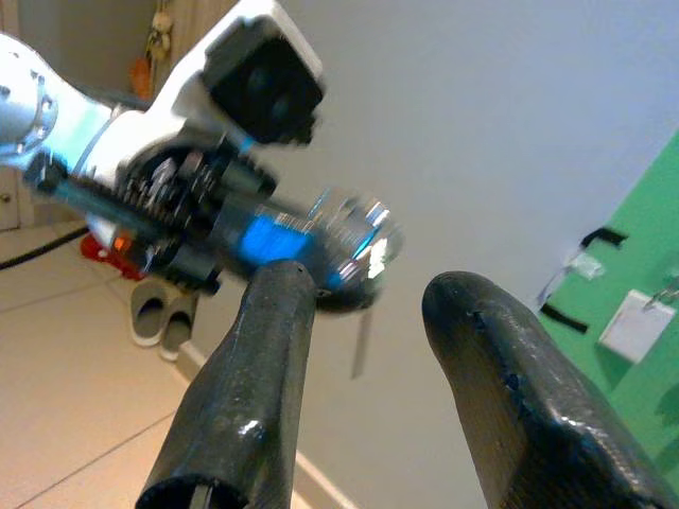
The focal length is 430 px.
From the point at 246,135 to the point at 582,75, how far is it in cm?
47.6

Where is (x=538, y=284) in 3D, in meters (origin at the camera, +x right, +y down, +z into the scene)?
(0.265, 0.048, 0.570)

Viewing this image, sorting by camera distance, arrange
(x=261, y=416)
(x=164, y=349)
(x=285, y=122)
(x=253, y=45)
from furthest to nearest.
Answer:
1. (x=164, y=349)
2. (x=285, y=122)
3. (x=253, y=45)
4. (x=261, y=416)

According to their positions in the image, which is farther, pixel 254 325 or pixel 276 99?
pixel 276 99

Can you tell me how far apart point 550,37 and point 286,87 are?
0.471 metres

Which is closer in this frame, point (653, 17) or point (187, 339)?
point (653, 17)

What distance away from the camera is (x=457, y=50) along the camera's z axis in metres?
0.572

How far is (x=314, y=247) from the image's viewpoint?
12.2 centimetres

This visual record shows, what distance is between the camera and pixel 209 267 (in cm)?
15.8

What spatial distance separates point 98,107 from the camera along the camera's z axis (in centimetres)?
19.5

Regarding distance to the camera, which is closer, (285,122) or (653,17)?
(285,122)

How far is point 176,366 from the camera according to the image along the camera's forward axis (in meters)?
1.129

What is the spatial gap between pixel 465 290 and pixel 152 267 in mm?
114

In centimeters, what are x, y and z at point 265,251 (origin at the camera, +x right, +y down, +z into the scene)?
(-2.2, 0.1, 13.0)

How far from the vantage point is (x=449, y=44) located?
22.70 inches

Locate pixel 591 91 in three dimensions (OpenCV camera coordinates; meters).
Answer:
(0.291, -0.180, 0.494)

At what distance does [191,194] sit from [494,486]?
12.4cm

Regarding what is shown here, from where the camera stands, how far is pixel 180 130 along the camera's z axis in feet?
0.521

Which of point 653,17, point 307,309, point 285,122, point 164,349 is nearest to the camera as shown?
point 307,309

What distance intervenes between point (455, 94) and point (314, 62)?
1.539ft

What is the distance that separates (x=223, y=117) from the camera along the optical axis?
166 millimetres

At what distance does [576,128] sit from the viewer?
51.0 cm

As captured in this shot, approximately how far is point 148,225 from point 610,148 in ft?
1.716
